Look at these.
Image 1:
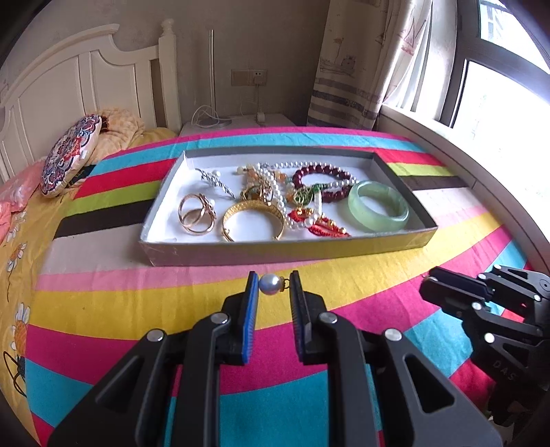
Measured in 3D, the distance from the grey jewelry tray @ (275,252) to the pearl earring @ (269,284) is 5.1 centimeters.
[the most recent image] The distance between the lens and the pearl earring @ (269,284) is 12.0 centimeters.
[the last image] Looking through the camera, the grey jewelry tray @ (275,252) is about 16.9 centimeters away.
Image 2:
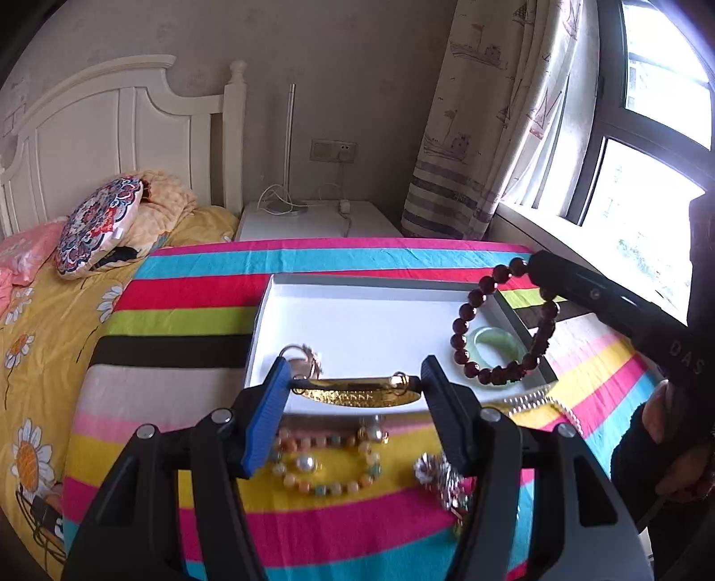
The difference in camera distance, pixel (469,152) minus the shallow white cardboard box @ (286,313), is 44.8 centimeters.
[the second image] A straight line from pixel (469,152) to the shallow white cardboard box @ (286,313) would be 78.3 centimeters long.
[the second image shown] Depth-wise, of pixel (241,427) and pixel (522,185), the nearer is pixel (241,427).
